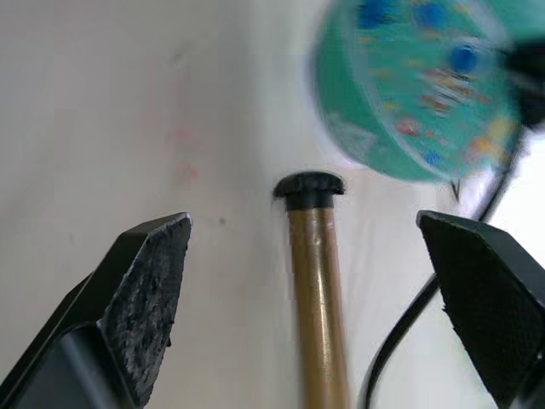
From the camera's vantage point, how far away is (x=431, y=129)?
0.212 meters

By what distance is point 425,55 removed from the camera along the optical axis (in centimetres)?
20.9

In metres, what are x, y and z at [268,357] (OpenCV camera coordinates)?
(-0.003, 0.088, 0.189)

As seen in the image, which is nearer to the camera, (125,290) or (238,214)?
(125,290)

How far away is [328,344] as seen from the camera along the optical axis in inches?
7.65

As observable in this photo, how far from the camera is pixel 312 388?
0.638ft

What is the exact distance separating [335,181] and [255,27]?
0.118 meters

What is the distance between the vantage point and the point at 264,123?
0.708ft

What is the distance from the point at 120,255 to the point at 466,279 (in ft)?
0.252

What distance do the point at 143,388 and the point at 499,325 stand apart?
0.241ft

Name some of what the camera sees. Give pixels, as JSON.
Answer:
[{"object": "ball", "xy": [416, 93]}]

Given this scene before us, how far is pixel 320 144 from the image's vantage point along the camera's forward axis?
0.855 feet

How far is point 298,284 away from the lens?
201 millimetres

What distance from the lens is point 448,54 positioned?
0.207m

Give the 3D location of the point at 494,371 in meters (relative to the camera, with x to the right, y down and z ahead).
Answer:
(0.045, 0.035, 0.069)

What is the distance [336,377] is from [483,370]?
0.135 metres

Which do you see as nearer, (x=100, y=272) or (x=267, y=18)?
(x=100, y=272)
